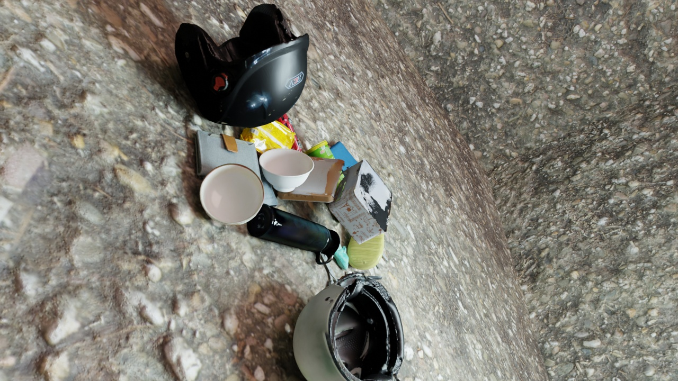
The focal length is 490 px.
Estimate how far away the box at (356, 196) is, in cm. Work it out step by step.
Opposite edges: (344, 177), (386, 230)
True span across the view ≈ 16.1 cm
Span in the image = √((386 - 344)² + (230 - 177)²) = 68 px
Distance from the camera = focal length · true span / span in the image = 490 · 16.1 / 68 = 116.0 cm
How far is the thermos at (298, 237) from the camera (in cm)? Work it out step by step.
Opposite edges: (253, 218), (338, 248)
True span across the view ≈ 19.1 cm
Span in the image = √((338 - 253)² + (248 - 218)²) = 90 px
Distance from the camera = focal length · true span / span in the image = 490 · 19.1 / 90 = 104.0 cm
